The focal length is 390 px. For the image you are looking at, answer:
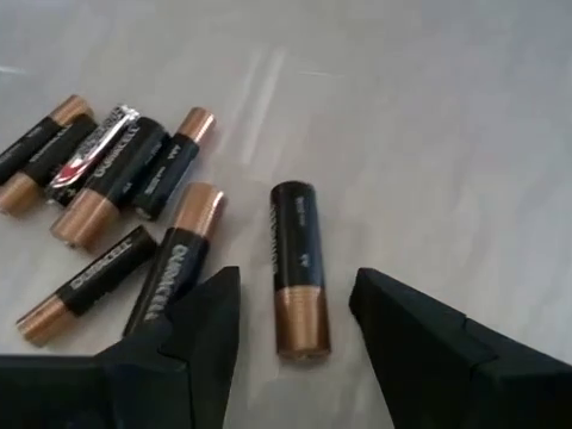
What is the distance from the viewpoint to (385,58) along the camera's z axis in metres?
0.157

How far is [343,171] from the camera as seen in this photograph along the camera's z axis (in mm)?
131

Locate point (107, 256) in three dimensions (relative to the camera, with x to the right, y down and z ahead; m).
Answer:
(-0.051, 0.012, 0.106)

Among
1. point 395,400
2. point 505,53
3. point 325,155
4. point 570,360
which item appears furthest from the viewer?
point 505,53

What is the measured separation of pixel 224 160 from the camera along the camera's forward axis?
0.133m

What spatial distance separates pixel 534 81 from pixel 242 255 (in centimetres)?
12.6

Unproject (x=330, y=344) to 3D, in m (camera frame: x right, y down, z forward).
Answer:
(0.011, 0.034, 0.100)

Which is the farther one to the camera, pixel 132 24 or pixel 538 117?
pixel 132 24

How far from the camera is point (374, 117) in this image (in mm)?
142

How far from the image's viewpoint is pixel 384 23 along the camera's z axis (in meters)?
0.168

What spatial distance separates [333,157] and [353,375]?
6.9 cm

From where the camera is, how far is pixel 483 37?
0.534ft

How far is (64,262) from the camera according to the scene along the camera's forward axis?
114 mm

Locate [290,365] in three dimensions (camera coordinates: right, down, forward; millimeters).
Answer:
(1, 40, 102)

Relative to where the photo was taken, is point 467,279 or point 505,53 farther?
point 505,53

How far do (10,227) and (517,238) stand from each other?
0.160m

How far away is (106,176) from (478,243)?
11.4cm

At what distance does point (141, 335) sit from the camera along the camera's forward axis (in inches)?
2.56

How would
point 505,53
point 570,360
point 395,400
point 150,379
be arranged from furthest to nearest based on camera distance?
point 505,53, point 570,360, point 395,400, point 150,379

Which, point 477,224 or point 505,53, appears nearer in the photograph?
point 477,224

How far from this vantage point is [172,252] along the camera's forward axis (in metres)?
0.102

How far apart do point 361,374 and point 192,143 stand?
88 millimetres

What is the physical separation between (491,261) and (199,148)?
98 millimetres
